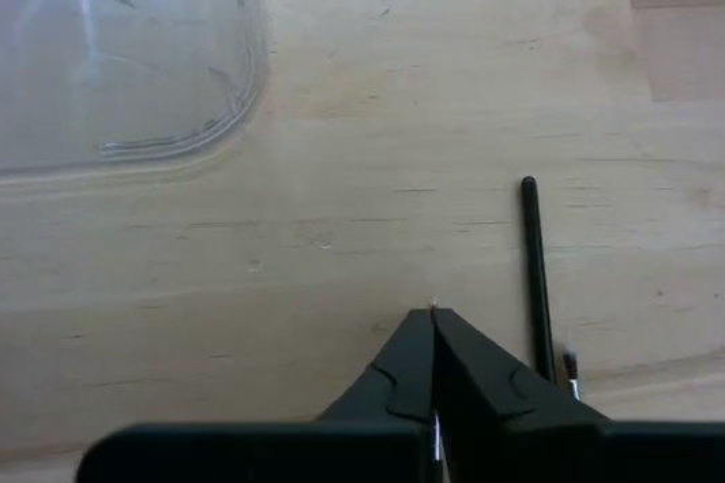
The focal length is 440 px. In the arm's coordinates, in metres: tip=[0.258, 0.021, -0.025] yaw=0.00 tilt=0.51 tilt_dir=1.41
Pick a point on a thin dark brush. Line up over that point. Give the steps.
Thin dark brush: at (537, 273)
Spot straight below the gripper: (431, 327)
Offset right in the image ≈ 0.027 m
Offset up in the image ≈ 0.014 m
Image right, in the arm's axes = (cos(yaw), sin(yaw)) = (cos(0.00), sin(0.00)) = (1.000, 0.000)
Image up, in the arm's axes = (-sin(yaw), cos(yaw)) = (0.000, 1.000)
Move = offset right × image right + offset up × image up = 0.027 × (1.000, 0.000) + 0.014 × (0.000, 1.000) = (0.027, 0.014) m
Target = tip + move = (0.258, 0.021) + (0.027, 0.014) = (0.285, 0.035) m
Distance to move = √(0.027² + 0.014²) = 0.030 m
Lined up already (within 0.02 m)? 0.030 ≥ 0.02, so no
